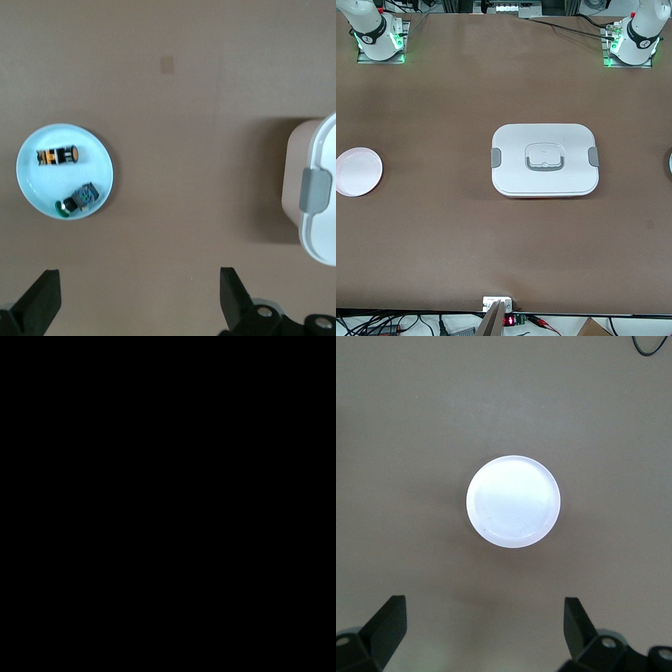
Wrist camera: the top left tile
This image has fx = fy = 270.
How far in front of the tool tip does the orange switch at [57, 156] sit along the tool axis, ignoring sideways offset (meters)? About 0.326 meters along the axis.
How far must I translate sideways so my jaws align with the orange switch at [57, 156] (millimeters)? From here, 171 millimeters to the left.
